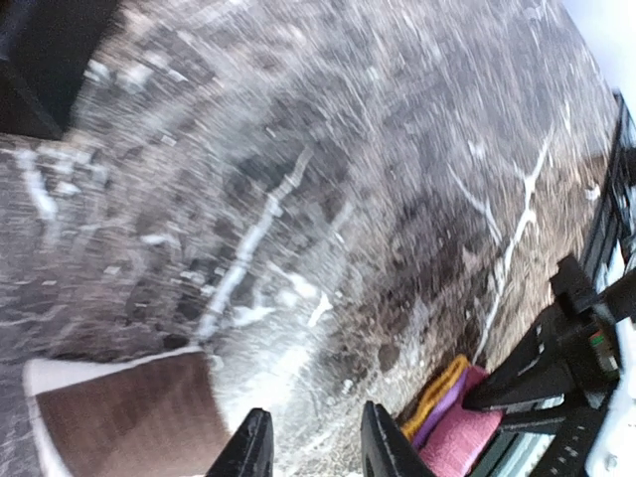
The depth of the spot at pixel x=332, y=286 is 171mm.
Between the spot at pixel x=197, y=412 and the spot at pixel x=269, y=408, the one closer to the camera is the spot at pixel x=197, y=412.
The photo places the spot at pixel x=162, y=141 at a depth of 144mm.
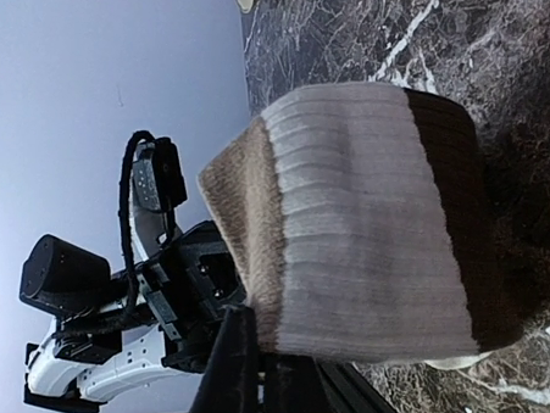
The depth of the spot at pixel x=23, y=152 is 621mm.
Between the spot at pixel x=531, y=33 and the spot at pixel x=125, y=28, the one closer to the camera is the spot at pixel x=531, y=33.
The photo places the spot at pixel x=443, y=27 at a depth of 161mm.
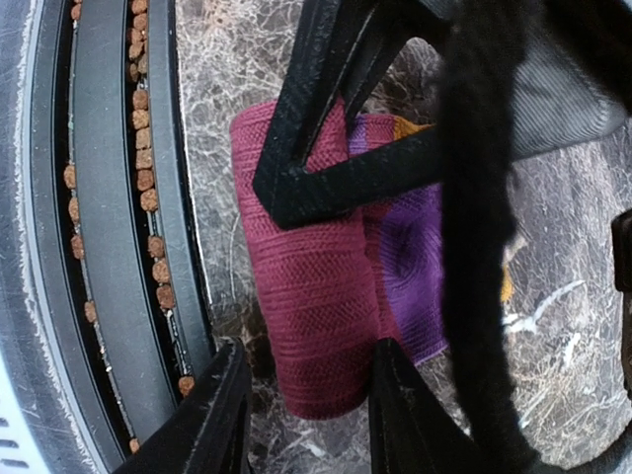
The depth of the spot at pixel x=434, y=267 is 110mm.
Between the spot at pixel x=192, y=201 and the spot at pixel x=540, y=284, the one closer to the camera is the spot at pixel x=192, y=201.
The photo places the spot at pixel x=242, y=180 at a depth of 87mm.
